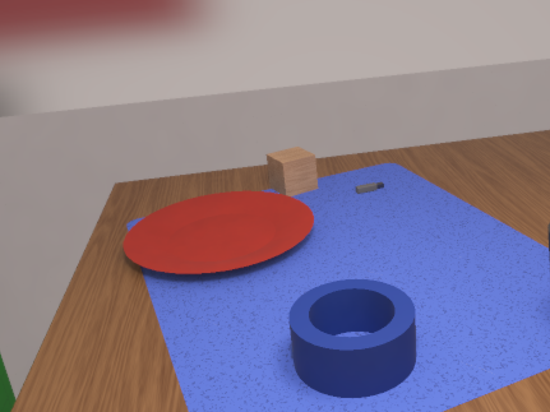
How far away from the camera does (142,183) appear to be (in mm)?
1051

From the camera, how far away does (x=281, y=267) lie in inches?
28.61

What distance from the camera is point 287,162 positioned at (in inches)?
35.60

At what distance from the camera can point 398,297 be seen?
1.798 ft

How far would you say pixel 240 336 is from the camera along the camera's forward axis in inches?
23.95

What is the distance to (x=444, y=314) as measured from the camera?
0.598m

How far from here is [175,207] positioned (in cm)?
89.4
